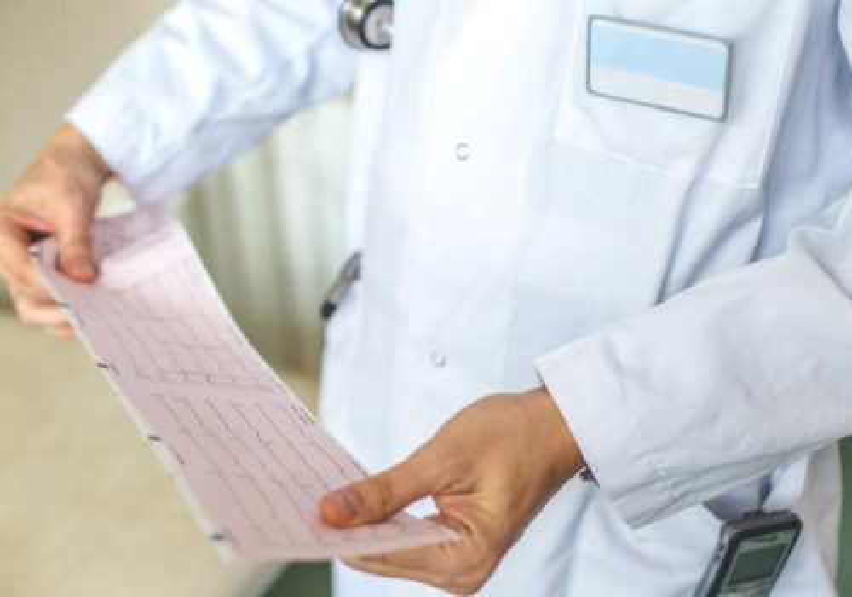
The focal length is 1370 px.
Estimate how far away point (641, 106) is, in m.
0.867
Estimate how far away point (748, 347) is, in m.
0.840
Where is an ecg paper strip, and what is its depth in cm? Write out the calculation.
Location: (212, 401)
Edges: (51, 241), (338, 555)
Apparent span = sqrt((338 - 51)^2 + (555 - 241)^2) = 425 px
True span ≈ 26.5 cm
Depth = focal length * true span / apparent span = 1370 * 26.5 / 425 = 85.4 cm
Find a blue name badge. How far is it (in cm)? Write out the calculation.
Location: (658, 67)
Edges: (588, 48), (728, 86)
Apparent span = sqrt((728 - 588)^2 + (86 - 48)^2) = 145 px
True span ≈ 9.0 cm
Depth = focal length * true span / apparent span = 1370 * 9.0 / 145 = 85.0 cm
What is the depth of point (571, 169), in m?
0.902
